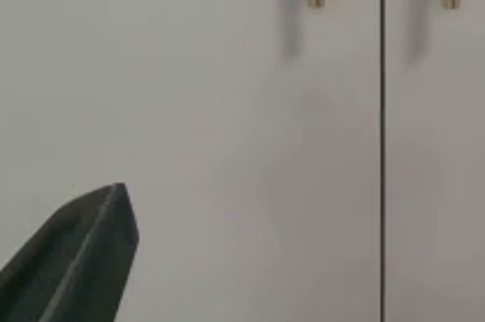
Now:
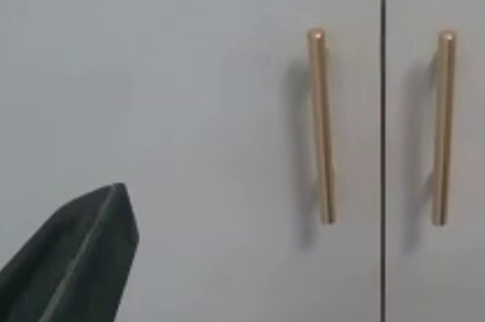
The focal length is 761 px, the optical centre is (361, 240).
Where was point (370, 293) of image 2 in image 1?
[367, 122]
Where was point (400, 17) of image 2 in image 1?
out of view
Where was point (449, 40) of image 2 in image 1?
out of view
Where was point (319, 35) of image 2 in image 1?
out of view
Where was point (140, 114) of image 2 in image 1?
out of view
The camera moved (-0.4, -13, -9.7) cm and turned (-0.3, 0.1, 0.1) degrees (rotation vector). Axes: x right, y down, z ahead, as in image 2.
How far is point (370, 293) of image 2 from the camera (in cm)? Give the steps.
In image 1: (367, 122)
Lens distortion: small
Corrected for the turn = (367, 122) rotated by (0.3, -0.1, -0.1) degrees = (365, 118)
Shift in y = 118 - 293 = -175 px
Pixels from centre = 118 - 240 = -122 px
Depth = (focal length * move down - pixels from centre * move ahead) / shift = (761 * (-13) - (-122) * (-9.7)) / (-175) = (-9893 - 1183.4) / (-175) = -11076.4 / (-175) = 63.3 cm
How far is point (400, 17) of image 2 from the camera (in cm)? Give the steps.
In image 1: out of view, so can't triangulate
Depth: about 47.9 cm
